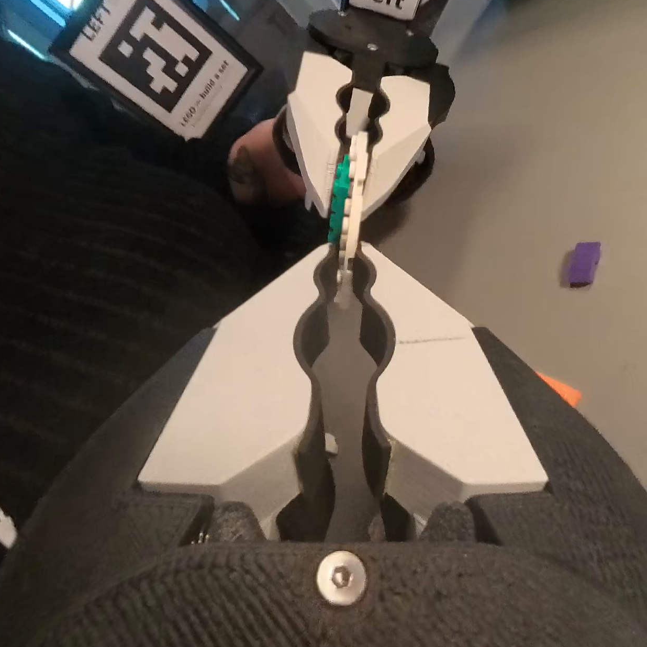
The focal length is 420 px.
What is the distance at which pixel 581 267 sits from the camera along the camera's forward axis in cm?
15.0

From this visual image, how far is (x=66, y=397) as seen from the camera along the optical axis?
0.189 m

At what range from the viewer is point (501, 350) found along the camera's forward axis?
0.088m

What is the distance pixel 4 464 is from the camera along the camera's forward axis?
174mm

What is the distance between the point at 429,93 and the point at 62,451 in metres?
0.227

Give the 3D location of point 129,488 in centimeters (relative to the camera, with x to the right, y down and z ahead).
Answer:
(-2.9, 2.4, 6.8)

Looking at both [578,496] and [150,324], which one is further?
[150,324]

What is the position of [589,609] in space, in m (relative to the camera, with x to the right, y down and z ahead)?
(0.030, 0.032, 0.049)

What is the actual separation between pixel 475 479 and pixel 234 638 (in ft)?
0.125

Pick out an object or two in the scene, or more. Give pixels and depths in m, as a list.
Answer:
- marker card [156,55]: 0.794 m

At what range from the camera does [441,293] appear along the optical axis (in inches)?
8.07

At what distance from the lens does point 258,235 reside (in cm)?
33.3

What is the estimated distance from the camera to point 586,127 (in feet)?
0.607

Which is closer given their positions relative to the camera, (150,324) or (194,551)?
(194,551)

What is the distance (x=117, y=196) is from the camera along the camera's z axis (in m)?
0.242

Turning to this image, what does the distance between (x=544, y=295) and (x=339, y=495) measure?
0.397ft

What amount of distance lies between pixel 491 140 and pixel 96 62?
0.843 metres
